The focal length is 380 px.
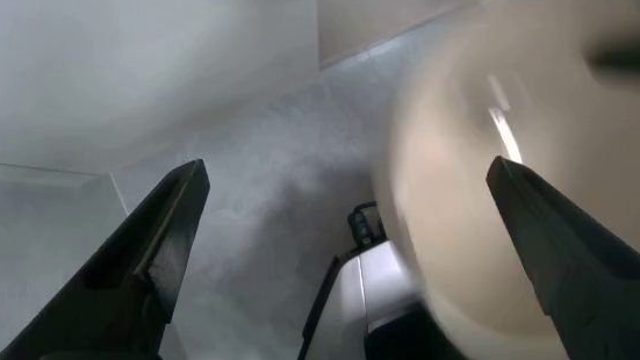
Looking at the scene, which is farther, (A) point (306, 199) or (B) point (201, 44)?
(A) point (306, 199)

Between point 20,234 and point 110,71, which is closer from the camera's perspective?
point 110,71

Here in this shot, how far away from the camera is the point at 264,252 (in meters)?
0.71

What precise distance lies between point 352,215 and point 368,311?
0.419ft

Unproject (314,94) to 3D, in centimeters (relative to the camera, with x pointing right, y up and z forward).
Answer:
(-1.1, 15.9, 70.8)

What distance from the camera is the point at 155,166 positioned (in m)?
0.70

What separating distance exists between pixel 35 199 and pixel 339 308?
43.0cm

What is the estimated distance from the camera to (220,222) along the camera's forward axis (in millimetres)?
701

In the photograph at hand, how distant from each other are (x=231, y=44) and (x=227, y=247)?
42.1 cm

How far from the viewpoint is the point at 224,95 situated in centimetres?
51.3

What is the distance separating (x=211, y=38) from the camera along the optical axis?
36.0cm

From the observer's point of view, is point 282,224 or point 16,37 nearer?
point 16,37

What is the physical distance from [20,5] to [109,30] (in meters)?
0.06

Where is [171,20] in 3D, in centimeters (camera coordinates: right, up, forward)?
(-12.0, 12.8, 30.5)

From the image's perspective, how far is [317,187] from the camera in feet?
2.32

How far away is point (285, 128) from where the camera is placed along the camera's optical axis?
2.314 ft

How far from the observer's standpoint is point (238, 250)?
2.310 ft

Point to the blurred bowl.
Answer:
[462,196]
